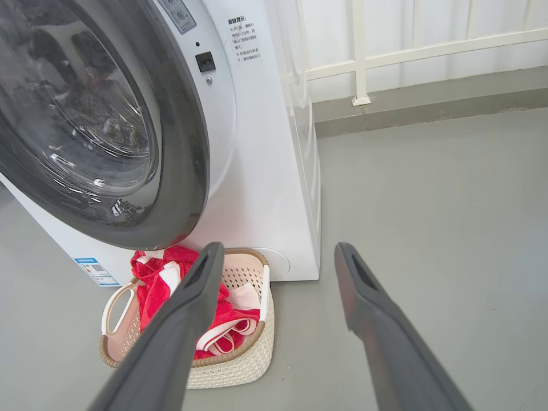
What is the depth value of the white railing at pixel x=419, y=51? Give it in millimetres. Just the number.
1042

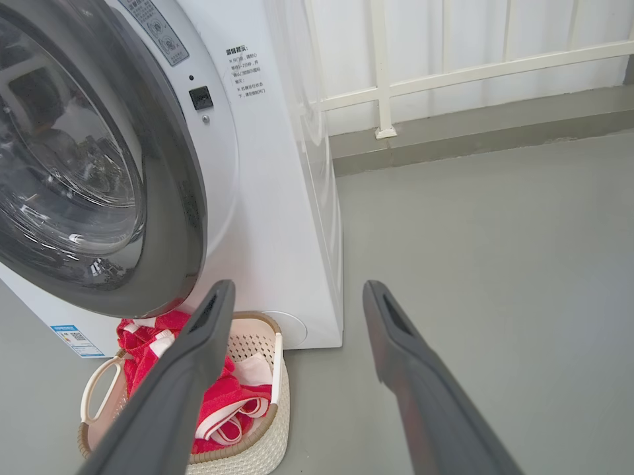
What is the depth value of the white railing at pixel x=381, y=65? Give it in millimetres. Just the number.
1056

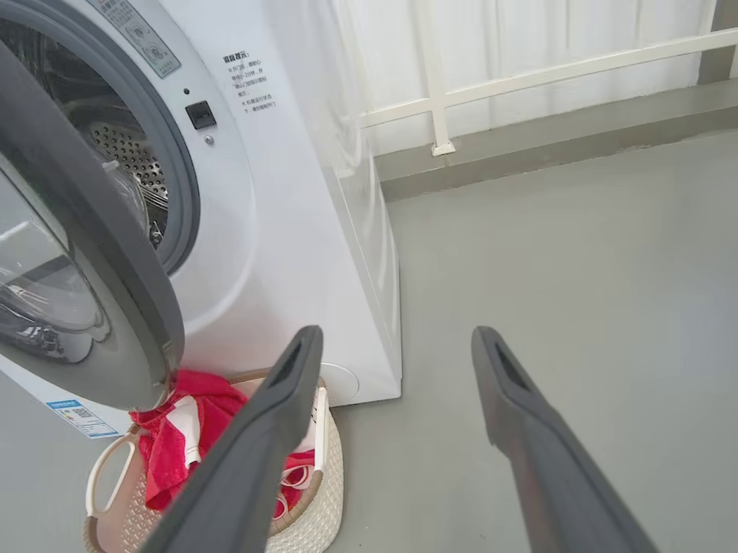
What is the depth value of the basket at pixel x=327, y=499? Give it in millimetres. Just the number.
419

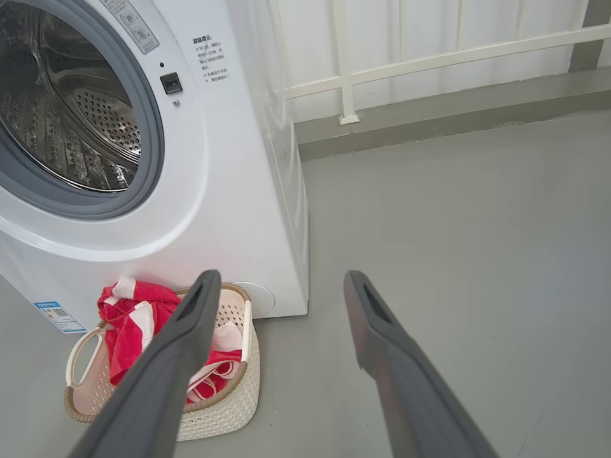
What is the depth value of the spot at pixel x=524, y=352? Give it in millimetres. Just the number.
507

